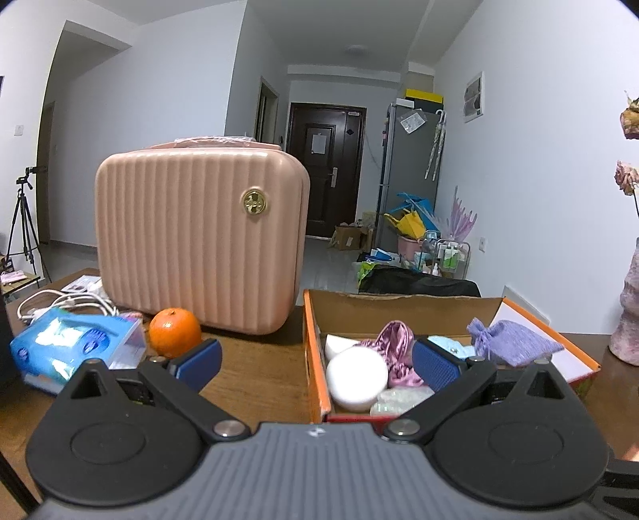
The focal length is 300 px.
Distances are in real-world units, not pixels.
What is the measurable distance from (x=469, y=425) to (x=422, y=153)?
296.4 cm

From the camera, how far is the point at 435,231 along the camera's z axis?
213.9 cm

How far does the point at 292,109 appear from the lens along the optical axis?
4195 millimetres

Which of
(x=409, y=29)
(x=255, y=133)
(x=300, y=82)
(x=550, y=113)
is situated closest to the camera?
(x=550, y=113)

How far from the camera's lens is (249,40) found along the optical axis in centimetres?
225.8

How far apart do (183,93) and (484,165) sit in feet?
8.43

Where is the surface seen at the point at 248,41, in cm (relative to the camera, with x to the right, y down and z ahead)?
(-68.3, -219.9, 224.7)

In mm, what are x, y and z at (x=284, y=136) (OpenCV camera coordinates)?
(-524, -2014, 4283)

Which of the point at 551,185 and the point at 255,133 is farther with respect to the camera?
the point at 255,133

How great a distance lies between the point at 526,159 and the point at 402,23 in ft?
7.15

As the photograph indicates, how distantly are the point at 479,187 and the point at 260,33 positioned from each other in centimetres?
271.2

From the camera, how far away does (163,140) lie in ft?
7.73

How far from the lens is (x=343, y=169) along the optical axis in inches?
173.39

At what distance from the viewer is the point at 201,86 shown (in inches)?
86.16

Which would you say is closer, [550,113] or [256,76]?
[550,113]

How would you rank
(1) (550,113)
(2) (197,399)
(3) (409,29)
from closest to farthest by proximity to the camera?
(2) (197,399)
(1) (550,113)
(3) (409,29)

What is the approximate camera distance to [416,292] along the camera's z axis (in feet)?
3.67

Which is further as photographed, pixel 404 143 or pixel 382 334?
pixel 404 143

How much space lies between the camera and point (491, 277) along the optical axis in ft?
4.83

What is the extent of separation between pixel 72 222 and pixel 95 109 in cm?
138.4

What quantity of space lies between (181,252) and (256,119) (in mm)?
3199

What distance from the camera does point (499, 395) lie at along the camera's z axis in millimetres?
80

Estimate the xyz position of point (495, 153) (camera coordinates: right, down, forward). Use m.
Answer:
(1.068, -0.690, 1.486)
